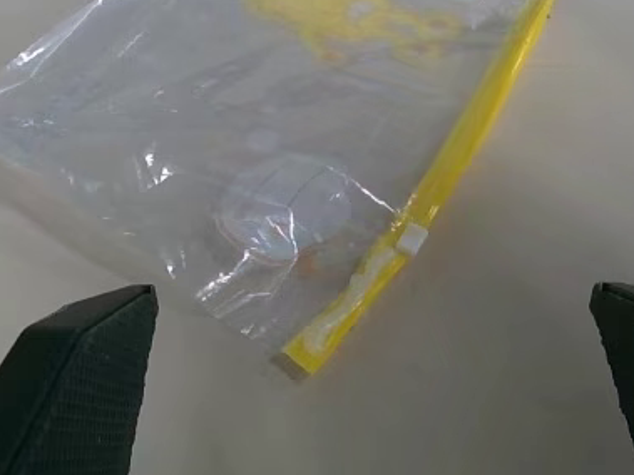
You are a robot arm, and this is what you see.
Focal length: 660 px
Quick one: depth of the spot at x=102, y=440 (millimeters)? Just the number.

77

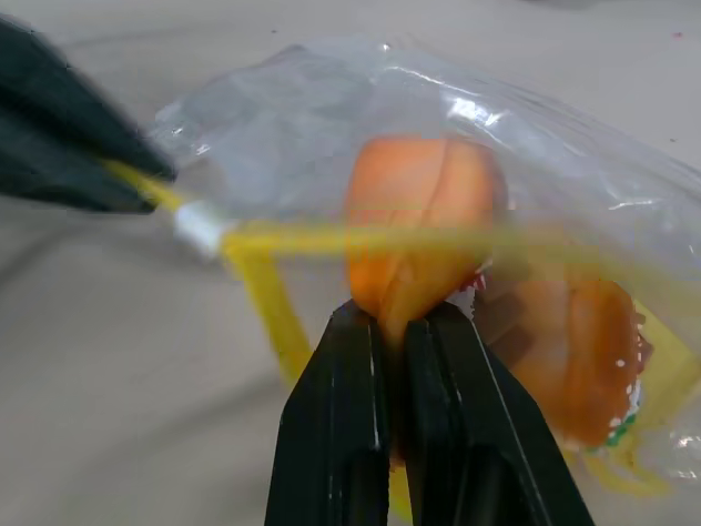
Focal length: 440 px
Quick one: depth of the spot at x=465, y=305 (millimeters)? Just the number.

86

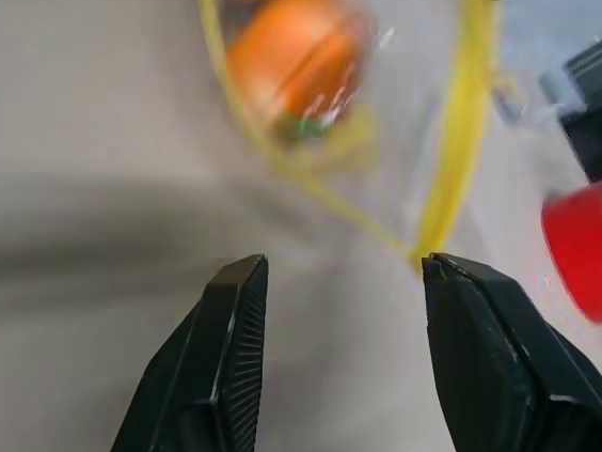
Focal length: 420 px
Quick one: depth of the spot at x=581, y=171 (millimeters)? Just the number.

491

